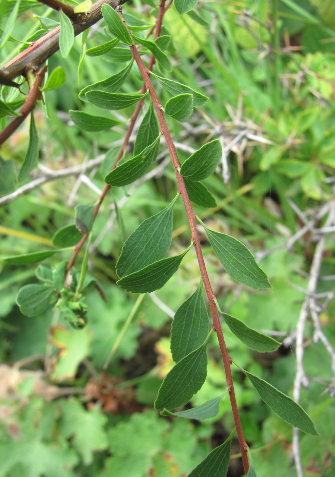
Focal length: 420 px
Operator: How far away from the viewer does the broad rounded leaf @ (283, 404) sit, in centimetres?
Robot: 13.2 centimetres
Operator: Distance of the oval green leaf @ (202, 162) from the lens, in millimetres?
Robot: 139 millimetres
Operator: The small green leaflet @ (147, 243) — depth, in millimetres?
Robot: 142 millimetres
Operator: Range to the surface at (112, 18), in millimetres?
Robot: 138 millimetres
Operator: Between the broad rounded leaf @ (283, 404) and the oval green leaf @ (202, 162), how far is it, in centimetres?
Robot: 8.2 centimetres
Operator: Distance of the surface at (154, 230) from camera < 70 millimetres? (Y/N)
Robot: N
